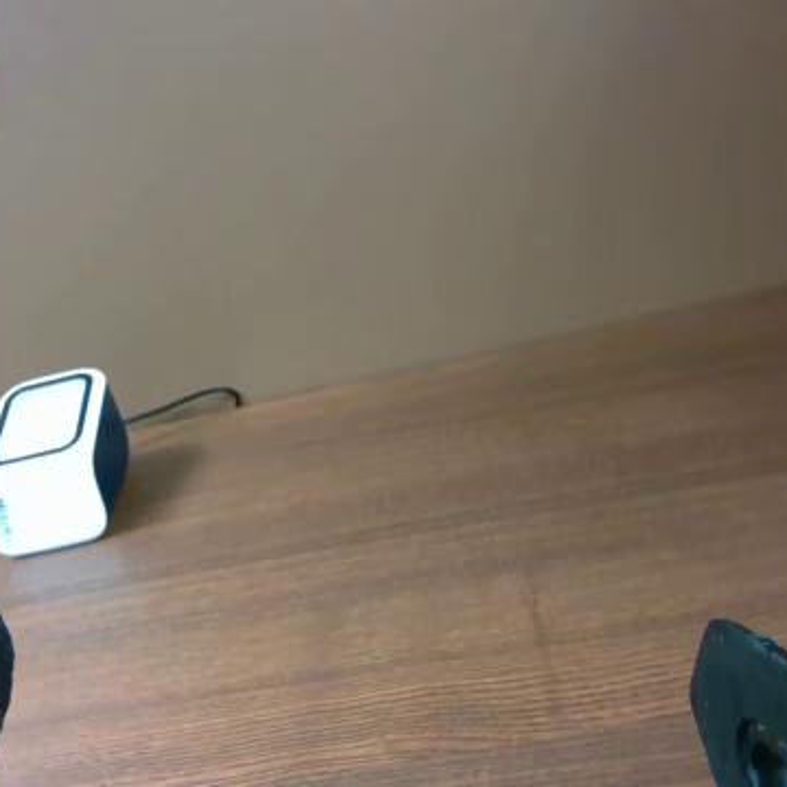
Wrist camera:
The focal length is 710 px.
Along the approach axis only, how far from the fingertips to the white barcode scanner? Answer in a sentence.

The fingertips would draw level with the white barcode scanner after a forward move of 35.0 cm.

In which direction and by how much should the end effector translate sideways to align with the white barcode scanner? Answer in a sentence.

Measured left/right from the fingertips, the white barcode scanner sits 20.6 cm to the left.

